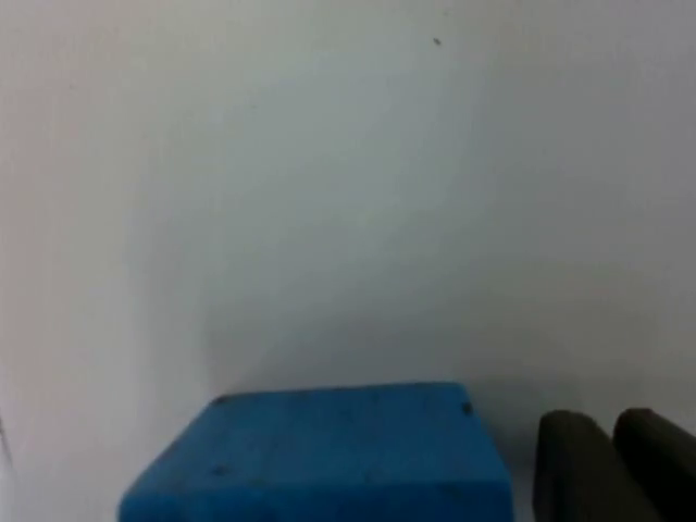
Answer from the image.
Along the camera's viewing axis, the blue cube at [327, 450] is ten centimetres out.
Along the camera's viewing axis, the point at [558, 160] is thirteen centimetres out.
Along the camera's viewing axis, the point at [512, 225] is thirteen centimetres out.
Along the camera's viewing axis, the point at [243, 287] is fourteen centimetres out.
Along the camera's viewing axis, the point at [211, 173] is fourteen centimetres out.
